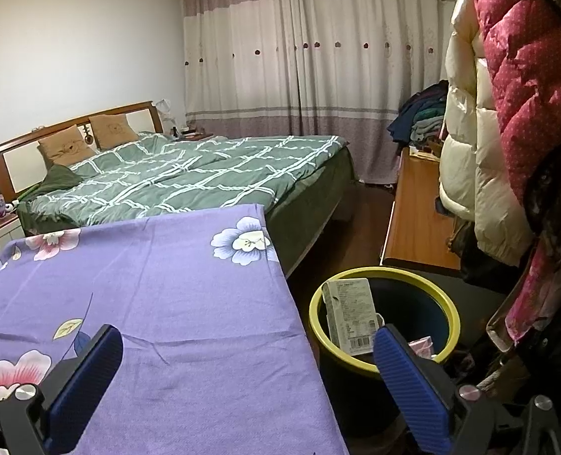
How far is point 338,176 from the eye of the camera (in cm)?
203.7

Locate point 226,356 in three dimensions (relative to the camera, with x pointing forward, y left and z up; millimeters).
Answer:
(301, 56, -137)

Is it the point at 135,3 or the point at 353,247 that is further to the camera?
the point at 135,3

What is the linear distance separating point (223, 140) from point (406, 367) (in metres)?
2.60

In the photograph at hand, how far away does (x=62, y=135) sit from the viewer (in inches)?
79.14

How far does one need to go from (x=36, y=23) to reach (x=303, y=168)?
2.66 meters

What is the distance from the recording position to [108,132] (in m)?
2.40

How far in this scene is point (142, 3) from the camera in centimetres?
252.9

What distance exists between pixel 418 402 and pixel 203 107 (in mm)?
3864

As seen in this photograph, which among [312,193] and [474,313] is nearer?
[474,313]

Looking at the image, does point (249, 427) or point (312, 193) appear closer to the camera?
point (249, 427)

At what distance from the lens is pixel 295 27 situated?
8.860ft

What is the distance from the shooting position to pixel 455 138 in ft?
1.51

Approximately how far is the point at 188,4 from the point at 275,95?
1727mm

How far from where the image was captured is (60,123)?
2.05 m

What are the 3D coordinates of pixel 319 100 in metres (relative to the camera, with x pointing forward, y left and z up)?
(2.971, -0.430, 1.320)

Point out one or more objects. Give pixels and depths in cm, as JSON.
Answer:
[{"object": "white carton", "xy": [351, 316], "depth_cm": 42.3}, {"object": "wooden desk", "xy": [419, 222], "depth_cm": 97.1}]

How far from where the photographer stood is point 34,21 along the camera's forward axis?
1.52 meters
